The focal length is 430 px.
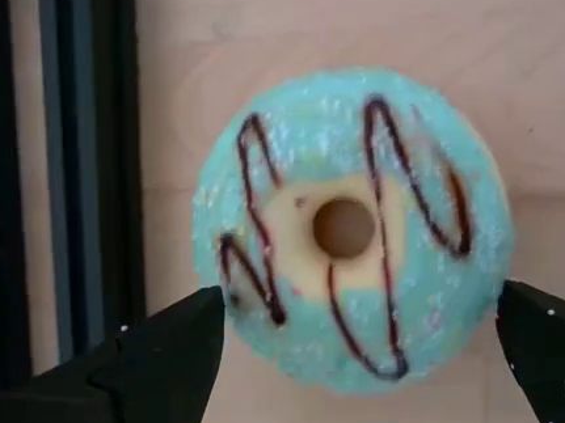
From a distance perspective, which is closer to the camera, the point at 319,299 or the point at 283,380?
the point at 319,299

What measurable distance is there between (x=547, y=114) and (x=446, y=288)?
59 mm

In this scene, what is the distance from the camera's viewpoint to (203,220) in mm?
110

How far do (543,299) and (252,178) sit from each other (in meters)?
0.070

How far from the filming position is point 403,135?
91mm

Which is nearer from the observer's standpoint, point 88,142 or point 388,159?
point 388,159

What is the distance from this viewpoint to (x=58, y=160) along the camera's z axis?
0.149 m

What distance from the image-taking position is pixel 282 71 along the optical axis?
135 mm

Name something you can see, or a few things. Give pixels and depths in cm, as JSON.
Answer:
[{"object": "black frame rail", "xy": [79, 177], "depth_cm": 14.9}, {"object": "mint-iced donut", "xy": [348, 229], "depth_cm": 10.5}]

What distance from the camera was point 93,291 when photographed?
147mm

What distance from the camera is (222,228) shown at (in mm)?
105

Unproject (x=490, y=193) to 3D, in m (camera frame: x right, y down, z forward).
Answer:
(0.046, -0.004, 0.090)

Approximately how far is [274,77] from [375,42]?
0.108ft

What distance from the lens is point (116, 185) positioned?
15.0 centimetres

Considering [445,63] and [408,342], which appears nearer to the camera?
[408,342]

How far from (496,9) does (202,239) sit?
0.329ft

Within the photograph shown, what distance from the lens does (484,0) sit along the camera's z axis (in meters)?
0.113

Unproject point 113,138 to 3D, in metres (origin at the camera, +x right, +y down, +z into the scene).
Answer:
(-0.057, -0.025, 0.149)
